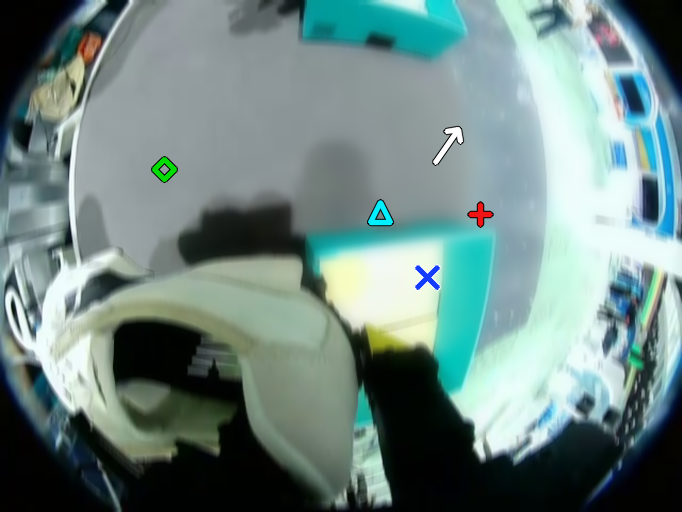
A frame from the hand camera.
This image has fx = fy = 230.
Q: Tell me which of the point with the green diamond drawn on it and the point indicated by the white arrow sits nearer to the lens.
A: point with the green diamond drawn on it
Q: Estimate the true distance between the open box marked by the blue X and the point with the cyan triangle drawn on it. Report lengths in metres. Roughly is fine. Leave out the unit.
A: 0.17
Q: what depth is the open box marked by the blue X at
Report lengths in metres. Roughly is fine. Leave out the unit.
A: 0.45
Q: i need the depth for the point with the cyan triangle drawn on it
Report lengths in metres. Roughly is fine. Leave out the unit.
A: 0.41
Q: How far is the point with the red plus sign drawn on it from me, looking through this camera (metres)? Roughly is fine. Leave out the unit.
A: 0.47
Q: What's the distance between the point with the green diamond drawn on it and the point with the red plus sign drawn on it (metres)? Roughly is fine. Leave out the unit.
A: 0.68
